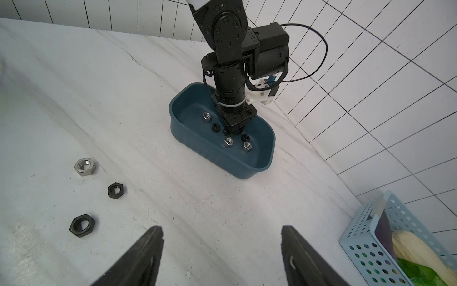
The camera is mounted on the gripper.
The Euclidean distance from the gripper fingertips to the dark teal storage box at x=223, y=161 is 10 inches.
With respect to the gripper tips, the lateral displacement of the silver nut is 9 inches to the left.
Looking through the camera, the silver nut is about 10 inches away.
